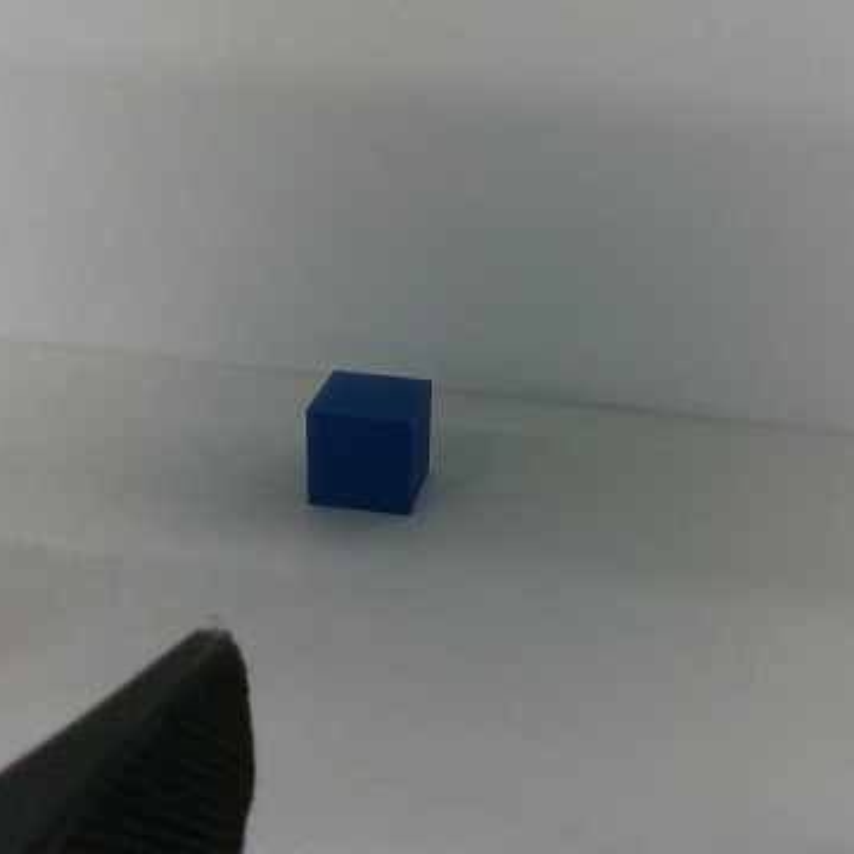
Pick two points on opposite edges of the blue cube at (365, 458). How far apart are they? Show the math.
Actual size ≈ 7.0 cm
Edges: (360, 509), (374, 375)
Size in the image = √((374 − 360)² + (509 − 375)²) = 135 px
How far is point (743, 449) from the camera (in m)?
0.62
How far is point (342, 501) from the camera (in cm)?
51.6
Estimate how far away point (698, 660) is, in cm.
43.1
